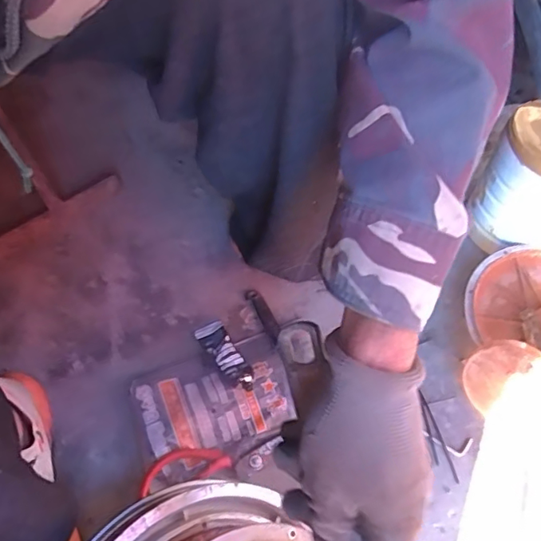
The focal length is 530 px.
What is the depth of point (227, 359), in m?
0.62
